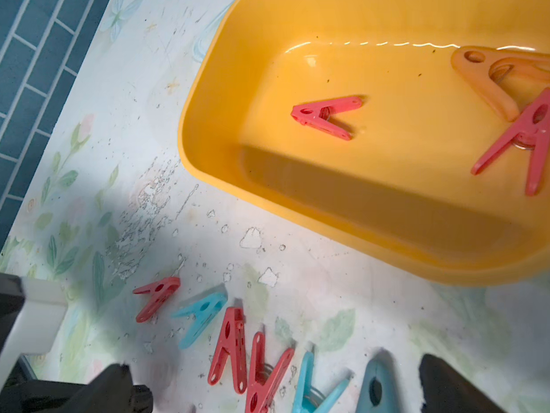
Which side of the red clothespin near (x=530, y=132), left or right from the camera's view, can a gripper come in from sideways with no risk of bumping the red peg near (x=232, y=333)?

right

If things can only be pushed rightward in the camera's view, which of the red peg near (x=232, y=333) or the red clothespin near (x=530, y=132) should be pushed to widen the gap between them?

the red clothespin

